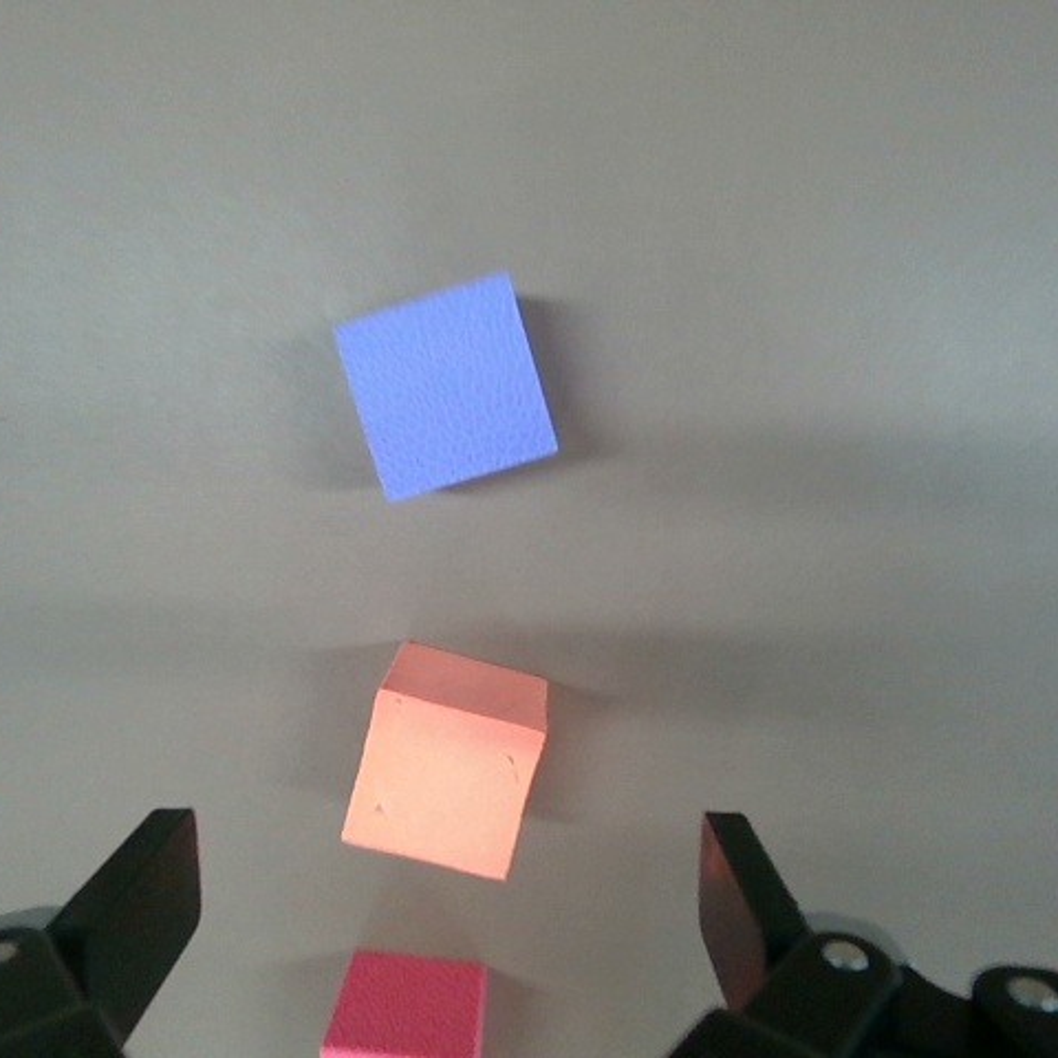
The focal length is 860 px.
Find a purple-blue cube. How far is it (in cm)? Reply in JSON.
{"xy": [446, 386], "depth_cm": 28.0}
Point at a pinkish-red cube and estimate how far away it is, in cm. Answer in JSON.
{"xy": [406, 1006], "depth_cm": 35.4}
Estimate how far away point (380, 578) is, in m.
0.35
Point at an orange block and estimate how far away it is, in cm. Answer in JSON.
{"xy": [446, 763], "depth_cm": 30.1}
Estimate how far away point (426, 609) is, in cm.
35.4
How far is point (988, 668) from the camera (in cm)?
34.8
